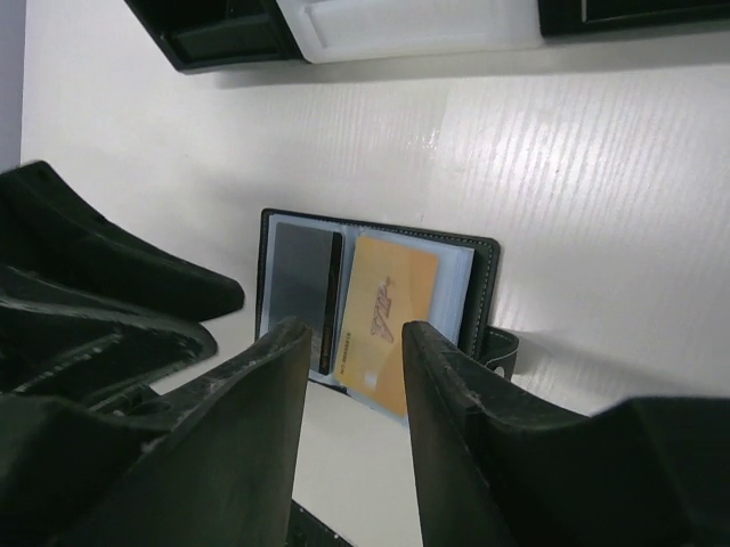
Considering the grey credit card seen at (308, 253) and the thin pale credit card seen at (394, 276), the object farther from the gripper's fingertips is the grey credit card.
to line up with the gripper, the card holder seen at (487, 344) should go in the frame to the left.
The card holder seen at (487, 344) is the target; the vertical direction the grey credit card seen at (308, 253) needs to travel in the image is down.
